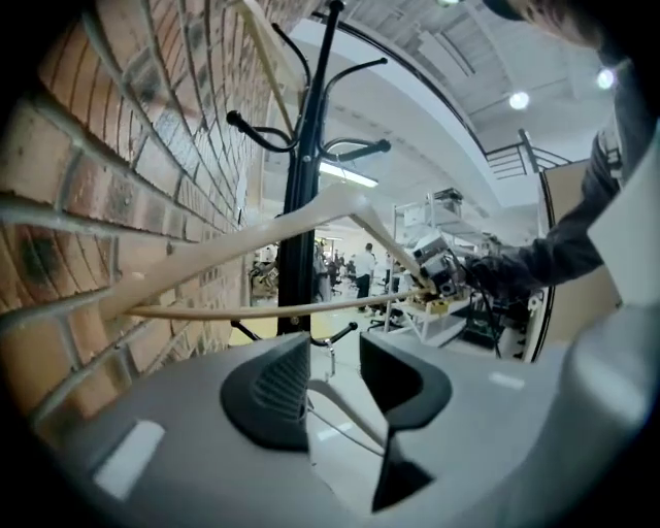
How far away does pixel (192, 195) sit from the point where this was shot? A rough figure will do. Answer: 0.25m.
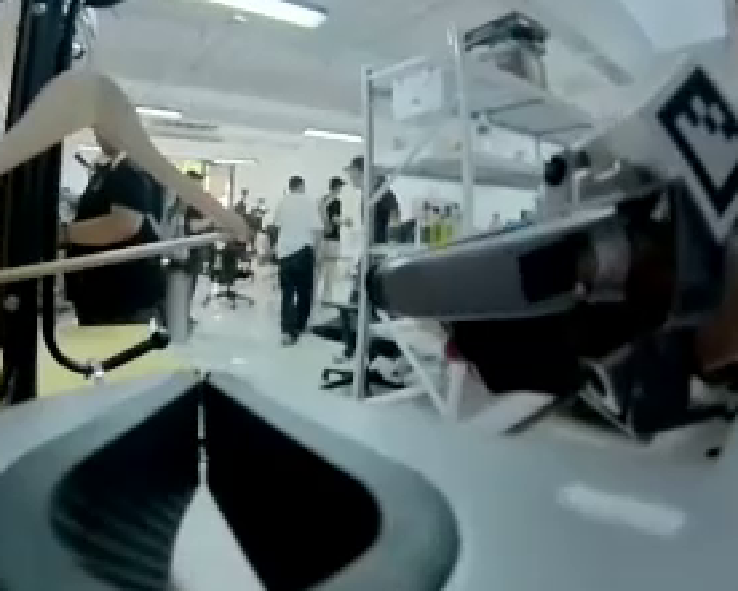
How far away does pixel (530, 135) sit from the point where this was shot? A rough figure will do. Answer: 3.13m.
